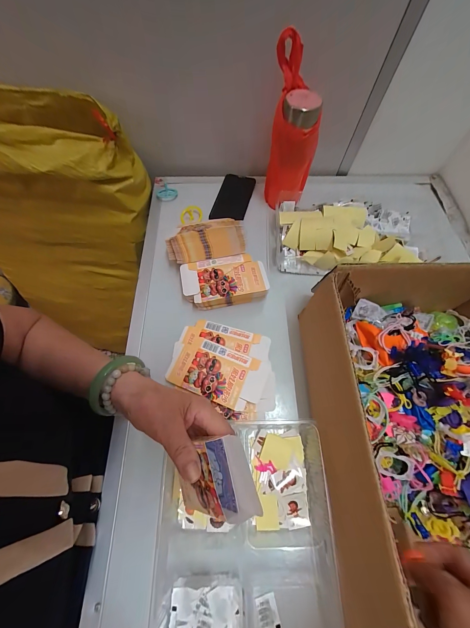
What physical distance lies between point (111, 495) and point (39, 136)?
22.57 inches

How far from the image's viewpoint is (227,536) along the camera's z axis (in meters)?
0.32

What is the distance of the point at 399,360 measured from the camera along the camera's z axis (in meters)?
0.33

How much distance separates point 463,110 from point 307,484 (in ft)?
2.55

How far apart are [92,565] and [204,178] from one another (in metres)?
0.73

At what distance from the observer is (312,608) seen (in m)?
0.29

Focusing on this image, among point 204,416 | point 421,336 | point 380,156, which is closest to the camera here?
point 204,416

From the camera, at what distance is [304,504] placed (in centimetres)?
33.0

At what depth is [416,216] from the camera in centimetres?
53.9

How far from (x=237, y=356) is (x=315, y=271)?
0.24 meters

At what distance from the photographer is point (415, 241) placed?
508 mm

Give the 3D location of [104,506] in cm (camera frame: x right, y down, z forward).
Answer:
(-18.3, 27.1, 33.9)

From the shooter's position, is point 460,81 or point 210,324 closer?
point 210,324

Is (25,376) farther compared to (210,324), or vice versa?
(210,324)

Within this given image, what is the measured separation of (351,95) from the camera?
0.46m

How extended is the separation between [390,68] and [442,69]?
4.17 inches

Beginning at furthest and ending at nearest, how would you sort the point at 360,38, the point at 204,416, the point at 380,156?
the point at 380,156, the point at 360,38, the point at 204,416

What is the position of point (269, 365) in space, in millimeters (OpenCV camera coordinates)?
(58, 87, 406)

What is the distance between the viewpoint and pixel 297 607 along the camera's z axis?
290 mm

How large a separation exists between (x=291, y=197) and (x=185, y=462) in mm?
517

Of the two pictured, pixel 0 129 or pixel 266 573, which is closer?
pixel 266 573

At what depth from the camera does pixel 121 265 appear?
657 millimetres

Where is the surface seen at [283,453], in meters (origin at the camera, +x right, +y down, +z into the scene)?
(0.070, 0.202, 0.349)
